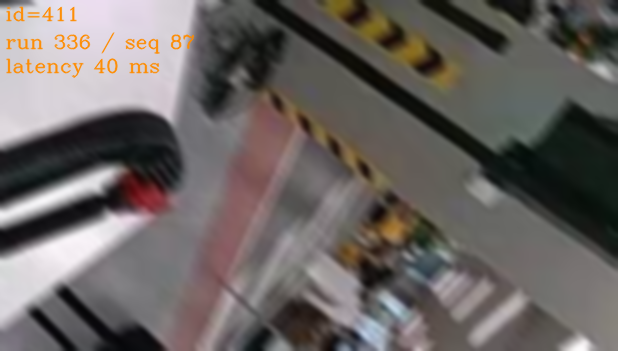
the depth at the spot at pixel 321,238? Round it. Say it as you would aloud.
Twenty-eight feet.
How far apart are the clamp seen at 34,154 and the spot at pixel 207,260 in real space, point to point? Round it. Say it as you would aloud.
Fifteen feet.
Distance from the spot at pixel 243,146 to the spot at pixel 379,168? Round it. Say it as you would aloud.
Three feet.
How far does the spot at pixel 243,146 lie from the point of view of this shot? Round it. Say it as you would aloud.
Twelve feet.
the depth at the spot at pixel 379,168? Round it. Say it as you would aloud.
Nine feet.
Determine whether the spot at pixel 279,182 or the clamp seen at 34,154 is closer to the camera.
The clamp seen at 34,154.
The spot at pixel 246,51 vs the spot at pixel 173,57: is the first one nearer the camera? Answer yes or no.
No.
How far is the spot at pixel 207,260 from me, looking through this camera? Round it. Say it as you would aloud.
Fifteen feet.
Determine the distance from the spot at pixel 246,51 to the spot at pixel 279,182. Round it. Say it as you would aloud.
Eight feet.
